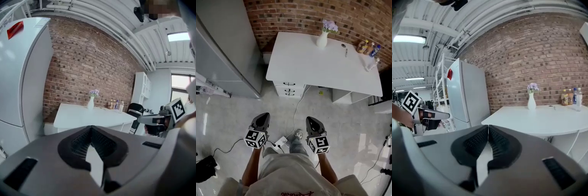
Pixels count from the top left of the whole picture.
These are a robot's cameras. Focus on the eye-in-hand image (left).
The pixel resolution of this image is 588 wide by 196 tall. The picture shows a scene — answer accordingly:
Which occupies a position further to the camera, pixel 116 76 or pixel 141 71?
pixel 141 71

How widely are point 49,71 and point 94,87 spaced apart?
0.796m

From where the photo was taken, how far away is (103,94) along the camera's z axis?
1.182 m

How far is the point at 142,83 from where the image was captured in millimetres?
1410

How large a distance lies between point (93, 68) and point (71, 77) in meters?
0.425

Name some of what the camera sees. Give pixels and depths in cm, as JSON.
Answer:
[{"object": "desk", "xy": [83, 115], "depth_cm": 60.5}]

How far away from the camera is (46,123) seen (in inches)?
27.49

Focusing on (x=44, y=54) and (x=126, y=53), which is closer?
(x=44, y=54)

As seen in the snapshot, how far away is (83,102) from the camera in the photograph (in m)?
0.992

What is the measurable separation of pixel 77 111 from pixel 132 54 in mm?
2280

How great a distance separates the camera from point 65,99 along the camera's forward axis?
83.2cm

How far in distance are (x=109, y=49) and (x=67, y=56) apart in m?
0.925

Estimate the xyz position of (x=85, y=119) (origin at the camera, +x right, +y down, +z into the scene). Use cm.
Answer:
(-11.3, 20.9, 53.1)

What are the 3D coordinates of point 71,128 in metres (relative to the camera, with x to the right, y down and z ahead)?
(-0.180, 0.213, 0.354)

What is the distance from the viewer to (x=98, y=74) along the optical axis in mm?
1050

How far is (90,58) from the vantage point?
36.04 inches

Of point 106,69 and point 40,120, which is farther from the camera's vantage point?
point 106,69

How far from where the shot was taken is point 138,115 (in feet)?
4.282
